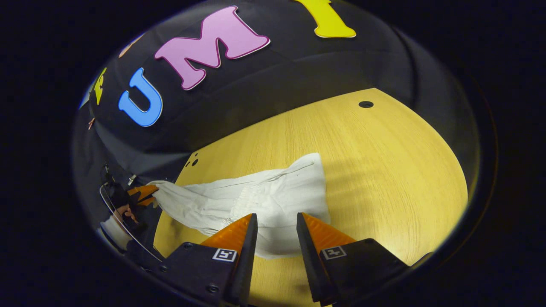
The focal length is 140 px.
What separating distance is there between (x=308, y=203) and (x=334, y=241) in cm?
15.2

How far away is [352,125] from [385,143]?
0.411ft

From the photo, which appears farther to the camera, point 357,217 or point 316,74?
point 316,74

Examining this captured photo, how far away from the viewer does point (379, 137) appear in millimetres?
265

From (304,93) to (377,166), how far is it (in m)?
0.425

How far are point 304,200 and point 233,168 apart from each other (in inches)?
11.05

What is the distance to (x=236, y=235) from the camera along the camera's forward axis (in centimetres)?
9.6

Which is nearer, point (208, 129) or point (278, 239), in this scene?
point (278, 239)

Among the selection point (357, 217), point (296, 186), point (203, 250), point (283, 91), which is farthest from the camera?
point (283, 91)

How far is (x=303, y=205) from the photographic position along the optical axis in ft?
0.751

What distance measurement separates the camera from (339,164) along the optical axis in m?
0.273

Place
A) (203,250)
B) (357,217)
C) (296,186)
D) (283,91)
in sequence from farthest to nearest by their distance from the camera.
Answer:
(283,91) → (296,186) → (357,217) → (203,250)

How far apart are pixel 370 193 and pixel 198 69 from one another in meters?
0.655

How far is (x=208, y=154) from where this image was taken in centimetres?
61.8

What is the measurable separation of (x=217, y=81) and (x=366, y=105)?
556mm

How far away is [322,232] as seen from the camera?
0.096m

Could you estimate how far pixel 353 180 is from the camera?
9.10 inches

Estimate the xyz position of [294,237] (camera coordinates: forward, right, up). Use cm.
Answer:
(18.6, 3.3, -14.9)

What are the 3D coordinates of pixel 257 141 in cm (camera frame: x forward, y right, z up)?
(48.3, -6.0, 6.1)

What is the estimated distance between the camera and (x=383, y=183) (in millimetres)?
192

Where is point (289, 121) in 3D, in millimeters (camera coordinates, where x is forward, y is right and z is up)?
(495, 59, 152)

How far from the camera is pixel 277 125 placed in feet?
1.658
